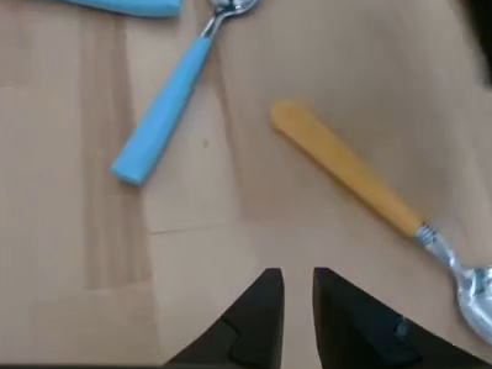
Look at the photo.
**is the blue handle located at (133, 164) over 30 mm wide**
no

**Of the blue handle located at (133, 164) and the orange handle located at (295, 120), which one is farther from the camera?**
orange handle

